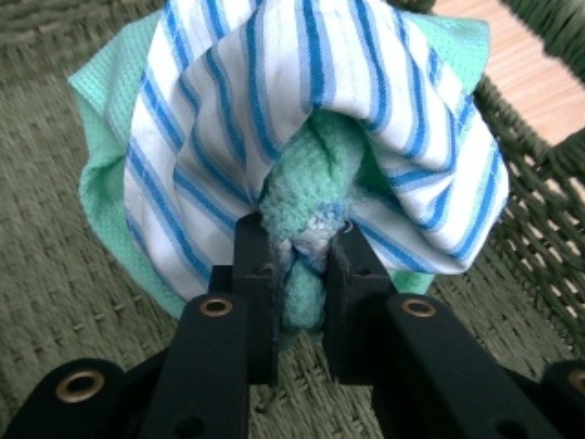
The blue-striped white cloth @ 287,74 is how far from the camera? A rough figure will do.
7 cm

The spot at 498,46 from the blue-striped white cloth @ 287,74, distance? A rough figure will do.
27 cm

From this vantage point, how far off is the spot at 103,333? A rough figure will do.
19 cm

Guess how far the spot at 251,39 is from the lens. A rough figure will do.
8 cm

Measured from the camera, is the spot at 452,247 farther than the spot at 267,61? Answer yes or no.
yes

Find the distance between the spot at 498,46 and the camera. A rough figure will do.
28 cm

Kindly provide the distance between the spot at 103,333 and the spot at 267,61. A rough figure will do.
17 cm

